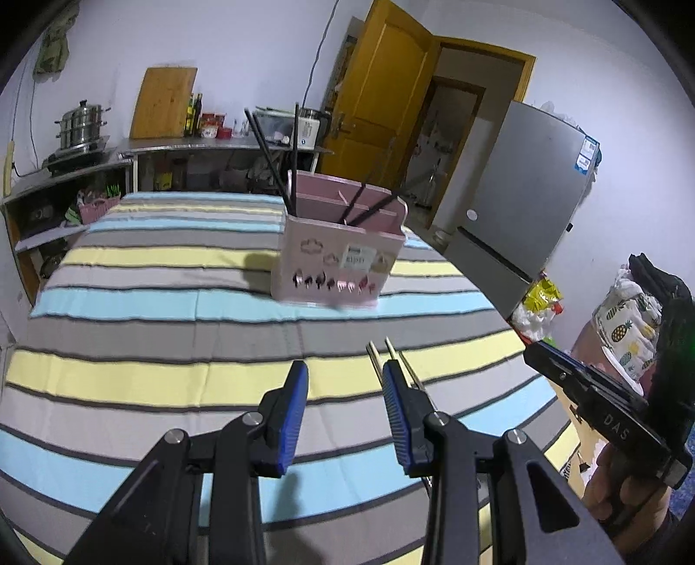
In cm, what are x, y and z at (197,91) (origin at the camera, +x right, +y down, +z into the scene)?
(-83.1, -117.4, 100.1)

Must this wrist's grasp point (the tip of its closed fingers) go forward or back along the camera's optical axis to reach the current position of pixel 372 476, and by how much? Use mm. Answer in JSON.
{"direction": "forward", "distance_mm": 54}

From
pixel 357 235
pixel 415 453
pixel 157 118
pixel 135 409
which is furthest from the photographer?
pixel 157 118

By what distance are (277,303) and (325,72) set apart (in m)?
1.94

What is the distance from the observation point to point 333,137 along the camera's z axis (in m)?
1.47

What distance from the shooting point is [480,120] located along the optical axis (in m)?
2.24

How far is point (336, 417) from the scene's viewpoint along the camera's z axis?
0.729 ft

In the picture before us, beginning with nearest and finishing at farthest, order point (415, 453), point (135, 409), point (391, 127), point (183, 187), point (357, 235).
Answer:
point (415, 453) < point (135, 409) < point (357, 235) < point (183, 187) < point (391, 127)

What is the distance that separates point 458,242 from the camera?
1268 millimetres

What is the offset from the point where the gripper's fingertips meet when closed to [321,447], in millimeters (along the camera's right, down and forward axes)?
(-18, 88, 66)

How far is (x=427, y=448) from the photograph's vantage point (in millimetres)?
70

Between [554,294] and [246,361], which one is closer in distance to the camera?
[246,361]

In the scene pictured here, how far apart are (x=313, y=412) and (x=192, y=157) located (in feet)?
5.16

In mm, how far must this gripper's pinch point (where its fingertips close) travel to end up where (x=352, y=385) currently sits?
136

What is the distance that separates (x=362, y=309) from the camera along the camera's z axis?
13.88 inches

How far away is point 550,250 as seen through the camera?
936mm

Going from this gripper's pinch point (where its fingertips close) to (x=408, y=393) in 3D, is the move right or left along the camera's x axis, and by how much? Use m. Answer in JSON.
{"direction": "right", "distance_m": 0.024}

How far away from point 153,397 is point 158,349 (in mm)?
53

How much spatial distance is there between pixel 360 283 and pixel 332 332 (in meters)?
0.07

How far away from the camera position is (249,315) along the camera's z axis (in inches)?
11.27

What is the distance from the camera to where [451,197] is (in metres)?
2.87

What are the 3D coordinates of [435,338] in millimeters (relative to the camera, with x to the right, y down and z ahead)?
(125, 54, 347)

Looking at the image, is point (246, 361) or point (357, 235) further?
point (357, 235)

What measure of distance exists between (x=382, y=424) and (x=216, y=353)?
0.565 ft

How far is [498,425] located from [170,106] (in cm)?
176.1

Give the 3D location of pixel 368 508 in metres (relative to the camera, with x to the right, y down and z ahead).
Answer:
(0.019, 0.164, 0.161)
